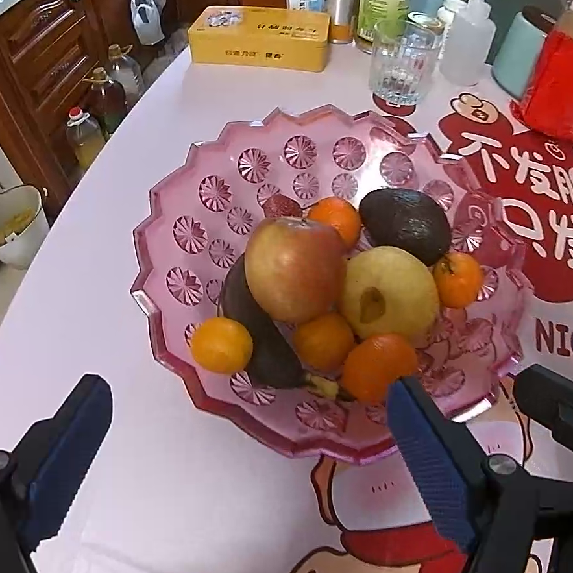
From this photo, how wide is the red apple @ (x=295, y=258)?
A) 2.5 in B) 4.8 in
A) 2.5 in
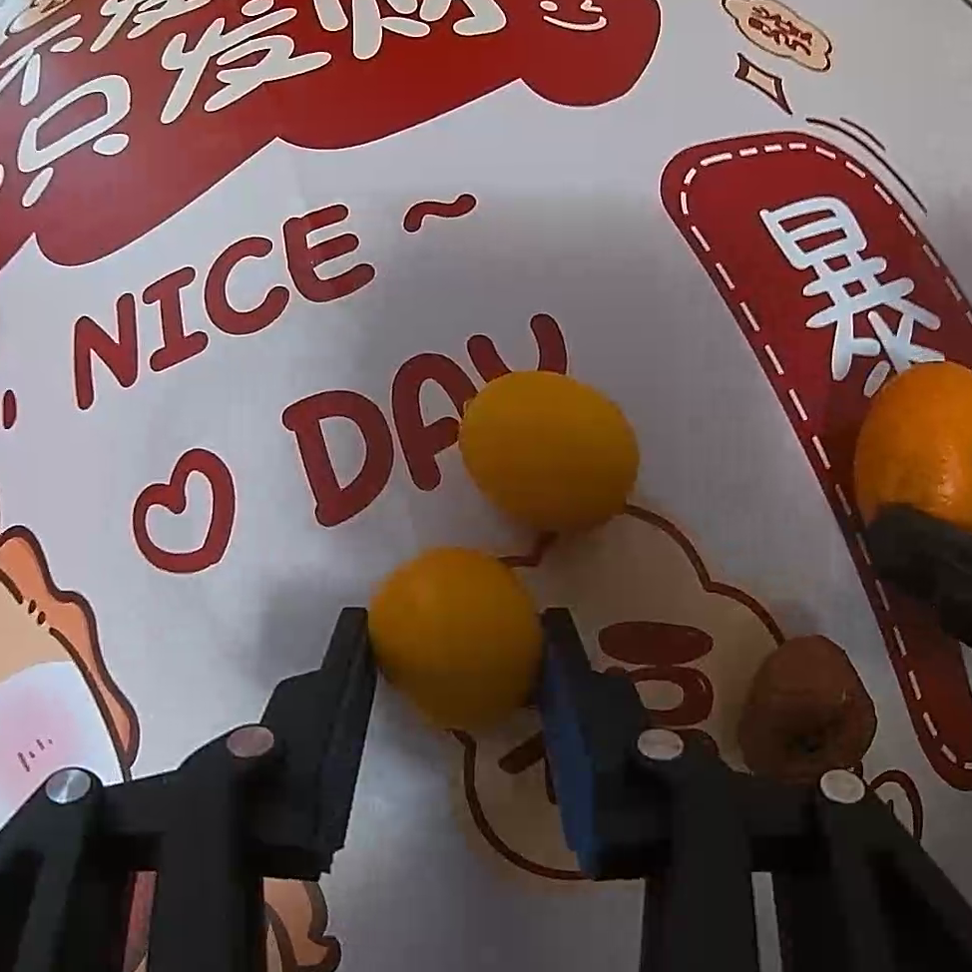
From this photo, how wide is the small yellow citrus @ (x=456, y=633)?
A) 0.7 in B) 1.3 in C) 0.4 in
B) 1.3 in
